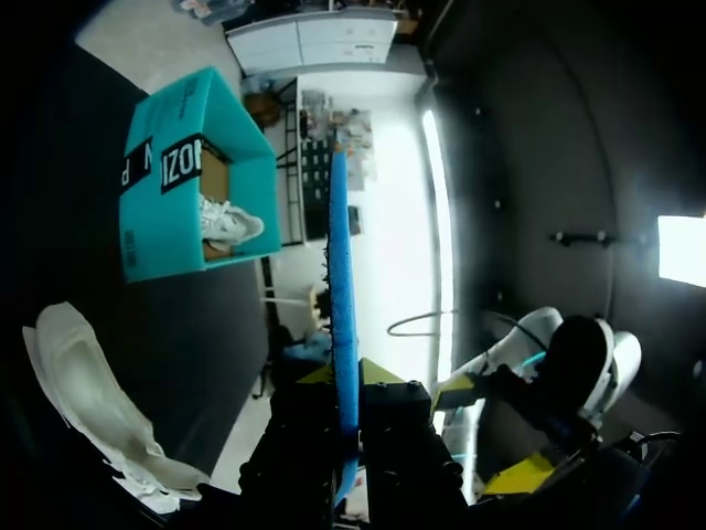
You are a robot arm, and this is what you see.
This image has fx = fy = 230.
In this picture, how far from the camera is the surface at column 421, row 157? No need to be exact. ~313 cm
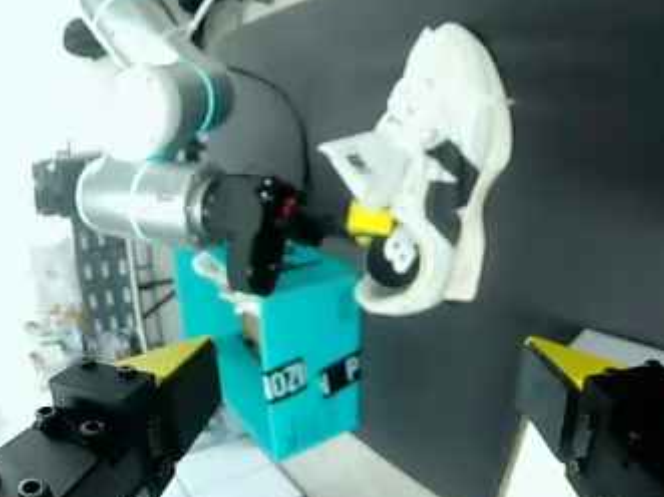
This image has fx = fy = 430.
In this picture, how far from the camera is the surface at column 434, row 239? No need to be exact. ~37 cm
